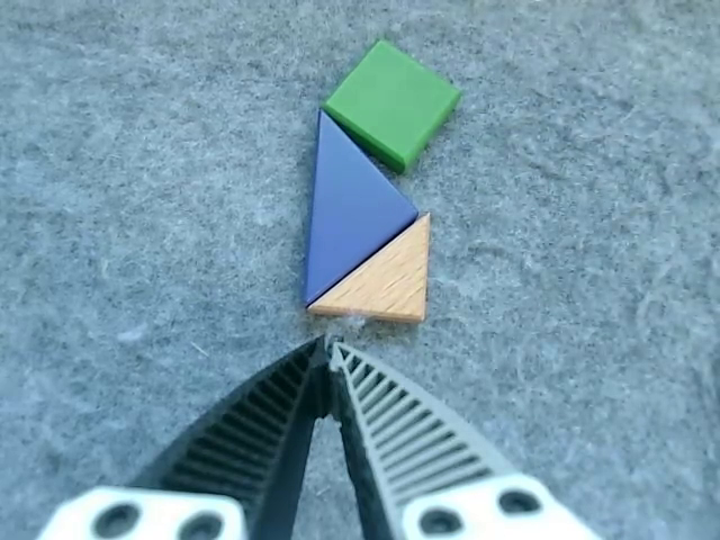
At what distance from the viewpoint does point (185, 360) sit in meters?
0.148

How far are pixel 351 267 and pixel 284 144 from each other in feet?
0.158

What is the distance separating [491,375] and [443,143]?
0.254ft

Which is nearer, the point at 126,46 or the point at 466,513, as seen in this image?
the point at 466,513

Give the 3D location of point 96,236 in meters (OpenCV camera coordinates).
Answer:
(-0.076, -0.008, 0.153)

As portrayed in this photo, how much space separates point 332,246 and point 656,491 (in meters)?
0.122

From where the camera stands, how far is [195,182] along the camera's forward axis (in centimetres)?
16.0

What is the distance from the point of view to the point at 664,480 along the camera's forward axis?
0.510 feet

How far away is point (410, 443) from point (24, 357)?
118 millimetres

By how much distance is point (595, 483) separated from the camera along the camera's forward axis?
0.151 m

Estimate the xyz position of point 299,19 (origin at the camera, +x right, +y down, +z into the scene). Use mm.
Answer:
(-18, -86, 180)

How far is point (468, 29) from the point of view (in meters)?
0.184

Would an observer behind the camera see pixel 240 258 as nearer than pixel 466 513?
No

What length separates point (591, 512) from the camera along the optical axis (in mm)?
153

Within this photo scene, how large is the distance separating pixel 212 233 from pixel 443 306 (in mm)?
75

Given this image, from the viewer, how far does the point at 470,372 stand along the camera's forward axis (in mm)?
154

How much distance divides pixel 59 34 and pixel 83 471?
137 mm

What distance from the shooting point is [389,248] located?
157 millimetres

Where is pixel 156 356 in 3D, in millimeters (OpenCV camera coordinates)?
(-56, 26, 149)

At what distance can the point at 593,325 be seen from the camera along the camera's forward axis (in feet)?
0.533

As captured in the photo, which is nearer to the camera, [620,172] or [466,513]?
[466,513]
